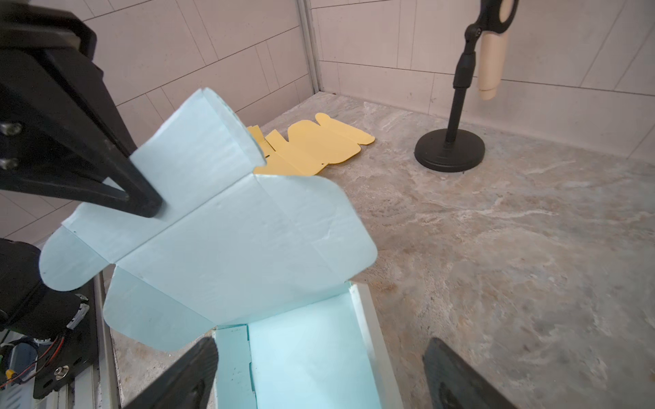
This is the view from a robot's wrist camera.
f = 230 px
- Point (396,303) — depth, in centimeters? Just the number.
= 28.0
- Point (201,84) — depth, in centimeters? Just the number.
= 60.9
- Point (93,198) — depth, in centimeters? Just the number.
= 12.6
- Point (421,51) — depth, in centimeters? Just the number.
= 50.8
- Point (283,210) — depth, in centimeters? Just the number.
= 12.8
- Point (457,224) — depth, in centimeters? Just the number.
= 33.3
